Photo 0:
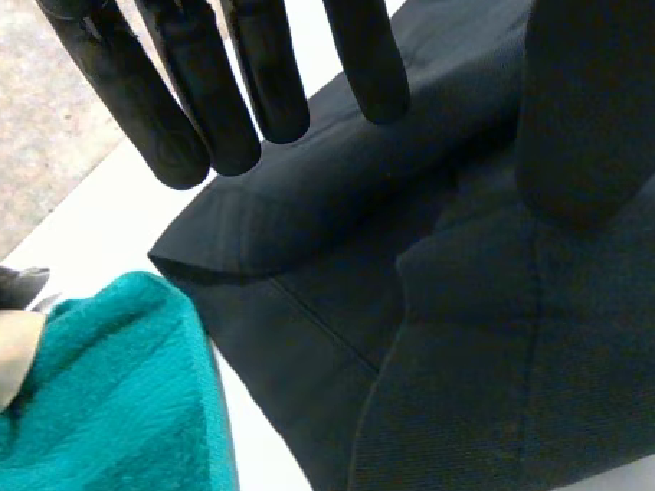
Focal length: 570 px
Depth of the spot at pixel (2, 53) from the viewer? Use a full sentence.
Seen from the camera, the spot at pixel (2, 53) lies at a depth of 46.4 centimetres.

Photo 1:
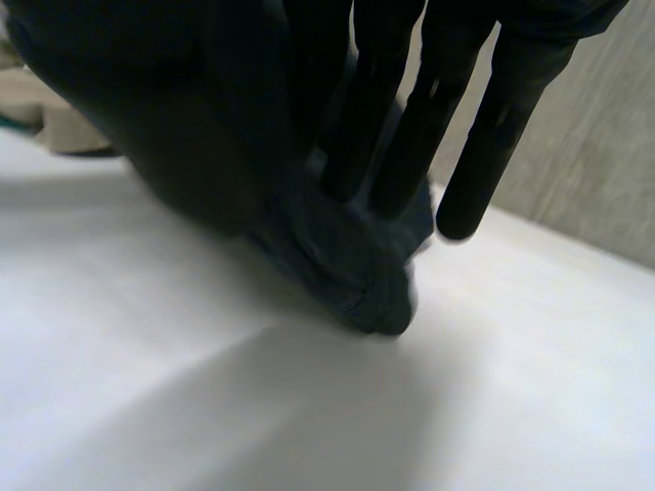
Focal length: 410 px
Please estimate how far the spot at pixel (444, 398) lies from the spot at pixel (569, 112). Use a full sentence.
A straight line from the spot at pixel (444, 398) to the spot at pixel (569, 112) would be 47.0 centimetres long.

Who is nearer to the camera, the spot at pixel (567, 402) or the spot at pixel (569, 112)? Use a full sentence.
Depth-wise, of the spot at pixel (567, 402) and the spot at pixel (569, 112), the nearer is the spot at pixel (567, 402).

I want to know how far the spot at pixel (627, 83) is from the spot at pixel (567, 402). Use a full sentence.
Going straight from the spot at pixel (627, 83) to the spot at pixel (567, 402) covers 43.5 centimetres.

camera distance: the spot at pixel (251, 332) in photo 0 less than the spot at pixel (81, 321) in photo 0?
yes

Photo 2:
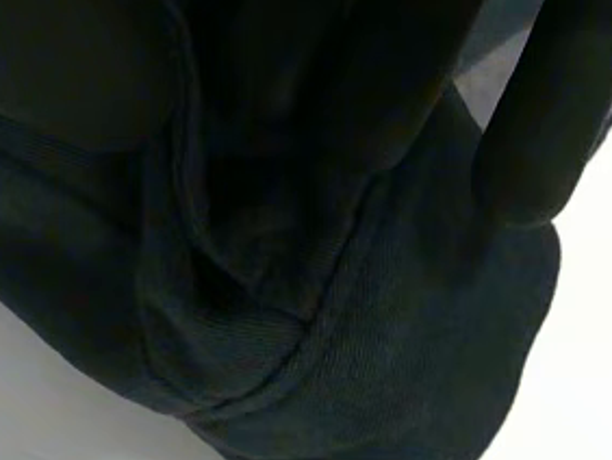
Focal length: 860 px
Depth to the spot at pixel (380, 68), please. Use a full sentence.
The camera sees the spot at pixel (380, 68) at a depth of 12.3 centimetres.

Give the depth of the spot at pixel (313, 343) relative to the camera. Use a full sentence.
The z-distance from the camera to the spot at pixel (313, 343) is 12.4 centimetres.

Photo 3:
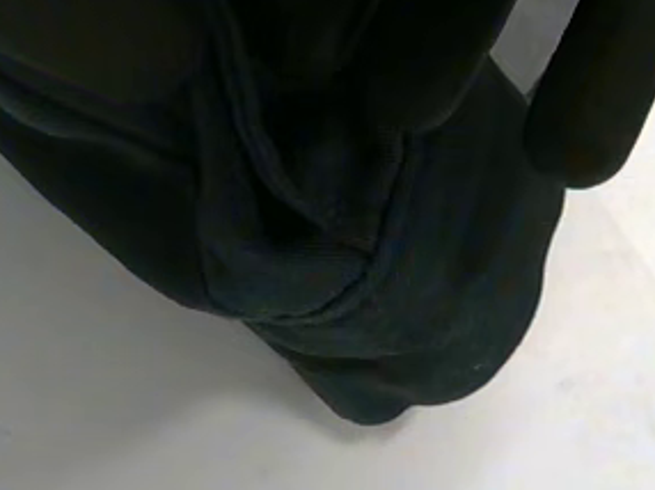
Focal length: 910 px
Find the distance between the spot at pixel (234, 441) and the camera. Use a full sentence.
The estimated depth of the spot at pixel (234, 441) from the camera is 17.1 centimetres.

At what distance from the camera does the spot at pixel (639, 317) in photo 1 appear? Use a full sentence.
Measured from the camera, the spot at pixel (639, 317) in photo 1 is 34.7 centimetres away.

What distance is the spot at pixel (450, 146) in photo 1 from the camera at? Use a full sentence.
The distance between the lens and the spot at pixel (450, 146) in photo 1 is 62.0 centimetres.

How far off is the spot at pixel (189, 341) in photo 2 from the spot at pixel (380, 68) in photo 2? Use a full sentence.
distance from the spot at pixel (380, 68) in photo 2 to the spot at pixel (189, 341) in photo 2 is roughly 4.8 centimetres

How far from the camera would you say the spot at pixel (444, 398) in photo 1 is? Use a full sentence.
The range from the camera to the spot at pixel (444, 398) in photo 1 is 21.1 centimetres.

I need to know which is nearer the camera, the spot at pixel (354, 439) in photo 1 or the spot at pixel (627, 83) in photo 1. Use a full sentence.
Of the spot at pixel (354, 439) in photo 1 and the spot at pixel (627, 83) in photo 1, the camera is closer to the spot at pixel (354, 439) in photo 1.

